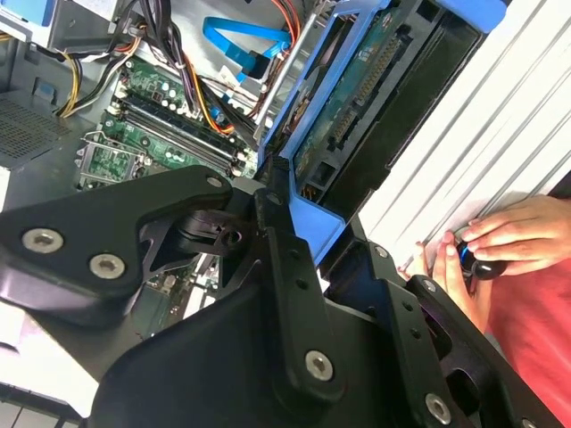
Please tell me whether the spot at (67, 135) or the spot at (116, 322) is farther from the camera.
The spot at (67, 135)
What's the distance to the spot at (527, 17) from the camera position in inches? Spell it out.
Fifteen inches
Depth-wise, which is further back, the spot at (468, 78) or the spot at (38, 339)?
The spot at (468, 78)
